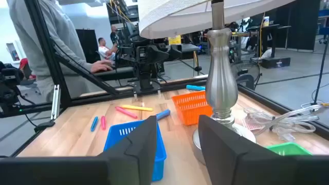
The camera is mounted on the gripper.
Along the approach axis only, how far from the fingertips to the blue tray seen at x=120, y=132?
248 mm
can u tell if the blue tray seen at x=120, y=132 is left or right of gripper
Left
